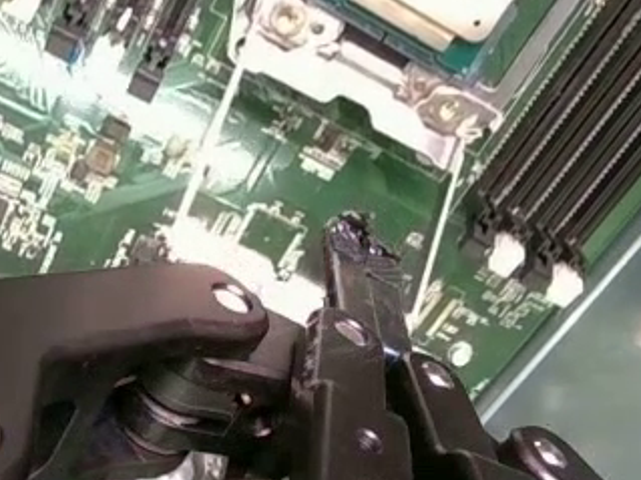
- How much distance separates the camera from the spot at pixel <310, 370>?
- The camera is 10.7 cm from the spot at pixel <310, 370>.
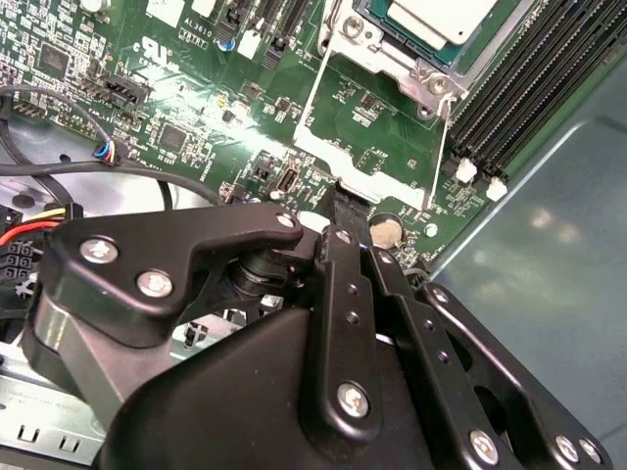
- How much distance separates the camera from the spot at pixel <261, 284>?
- The camera is 11.4 cm from the spot at pixel <261, 284>.
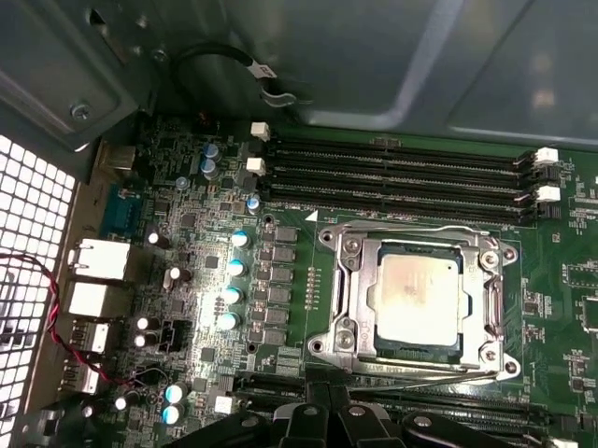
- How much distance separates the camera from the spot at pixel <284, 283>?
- The camera is 18.9 cm from the spot at pixel <284, 283>.
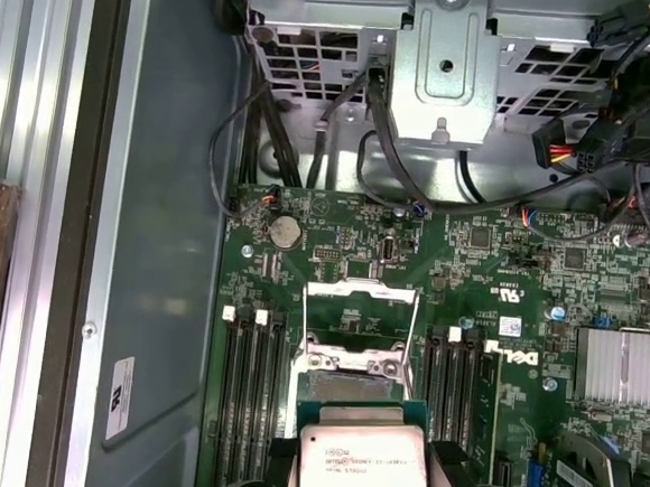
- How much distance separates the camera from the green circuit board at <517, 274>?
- The camera is 27.7 cm from the green circuit board at <517, 274>.
